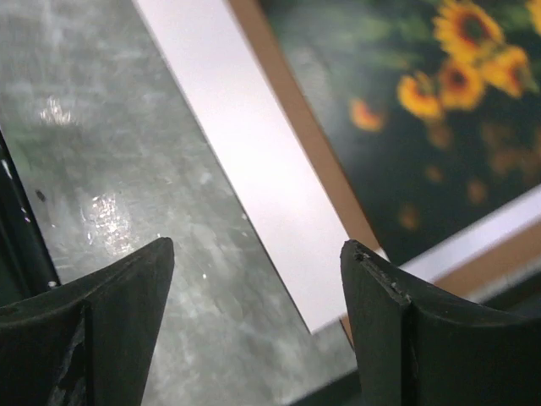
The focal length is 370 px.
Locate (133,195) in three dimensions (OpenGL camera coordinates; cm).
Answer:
(-8.3, 0.4, -22.4)

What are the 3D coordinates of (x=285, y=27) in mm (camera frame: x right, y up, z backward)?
(9, 111, -230)

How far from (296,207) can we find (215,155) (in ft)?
0.20

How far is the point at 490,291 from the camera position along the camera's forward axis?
0.797 feet

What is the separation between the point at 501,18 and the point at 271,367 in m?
0.28

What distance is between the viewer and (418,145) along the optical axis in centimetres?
23.7

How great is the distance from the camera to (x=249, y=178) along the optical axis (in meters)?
0.23

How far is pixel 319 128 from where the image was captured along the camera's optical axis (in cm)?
23.1

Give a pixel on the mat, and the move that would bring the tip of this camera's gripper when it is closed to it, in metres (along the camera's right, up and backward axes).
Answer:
[261, 187], offset (0.000, 0.028, -0.080)

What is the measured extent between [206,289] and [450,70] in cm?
21.2

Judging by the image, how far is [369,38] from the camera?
235mm

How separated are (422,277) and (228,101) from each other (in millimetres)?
167

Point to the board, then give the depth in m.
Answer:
(299, 139), 0.230 m

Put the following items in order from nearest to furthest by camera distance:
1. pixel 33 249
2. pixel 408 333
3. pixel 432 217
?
pixel 408 333 → pixel 33 249 → pixel 432 217

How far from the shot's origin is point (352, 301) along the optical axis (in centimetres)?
12.7

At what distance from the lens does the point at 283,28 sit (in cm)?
23.0

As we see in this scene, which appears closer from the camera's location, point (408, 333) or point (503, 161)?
point (408, 333)

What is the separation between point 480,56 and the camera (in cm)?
24.1

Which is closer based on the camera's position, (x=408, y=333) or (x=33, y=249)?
(x=408, y=333)
